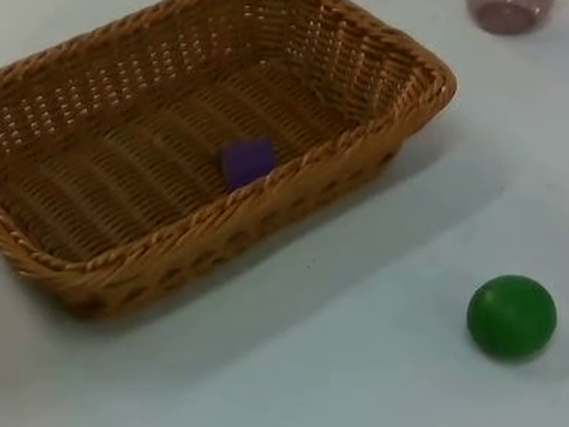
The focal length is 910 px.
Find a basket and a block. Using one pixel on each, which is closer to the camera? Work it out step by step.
Basket: pixel (166, 270), depth ≈ 49.6 cm
Block: pixel (250, 161), depth ≈ 55.4 cm
Compare the depths: 49.6 < 55.4
Closer: basket
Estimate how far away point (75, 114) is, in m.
0.606
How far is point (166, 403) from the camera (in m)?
0.479
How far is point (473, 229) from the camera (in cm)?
55.8
